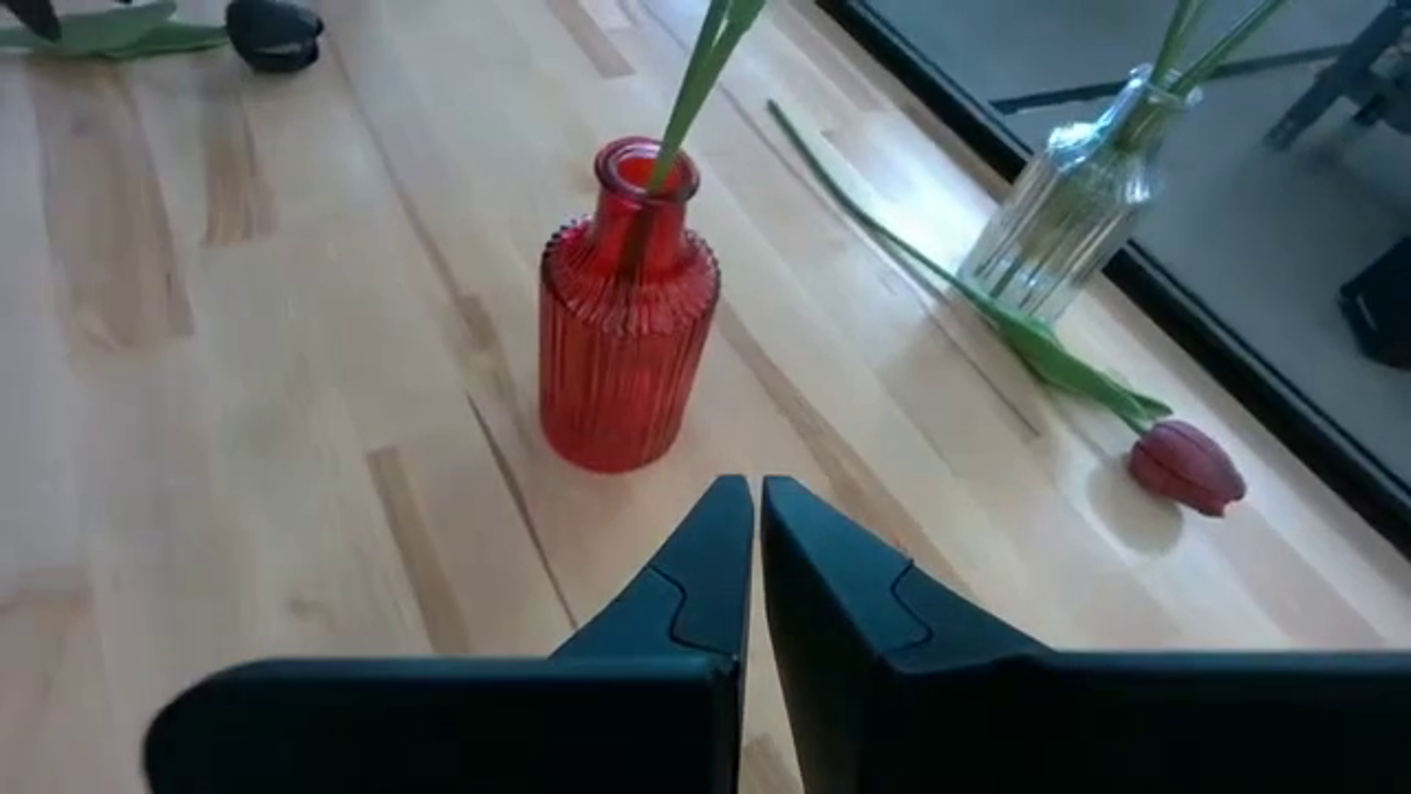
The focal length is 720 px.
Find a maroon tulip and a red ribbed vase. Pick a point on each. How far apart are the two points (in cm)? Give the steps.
Maroon tulip: at (1182, 470), depth ≈ 30.9 cm
Red ribbed vase: at (629, 274), depth ≈ 21.4 cm
Difference in the image plane ≈ 24.2 cm
Depth difference = 30.9 − 21.4 = 9.5 cm
Straight-line distance = √(difference in the image plane² + depth difference²) = √(24.2² + 9.5²) = 26.0 cm
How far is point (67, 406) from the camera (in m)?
0.259
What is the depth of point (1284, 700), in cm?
3.5
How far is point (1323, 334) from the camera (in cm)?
184.1
